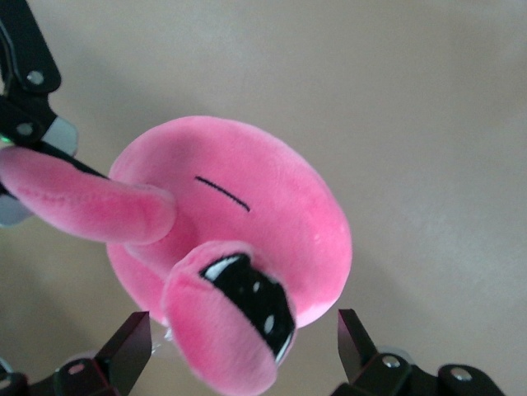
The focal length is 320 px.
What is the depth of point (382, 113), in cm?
50.6
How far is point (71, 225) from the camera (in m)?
0.180
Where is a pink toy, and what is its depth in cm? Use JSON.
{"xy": [226, 234], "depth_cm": 22.5}
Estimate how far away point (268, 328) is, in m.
0.176
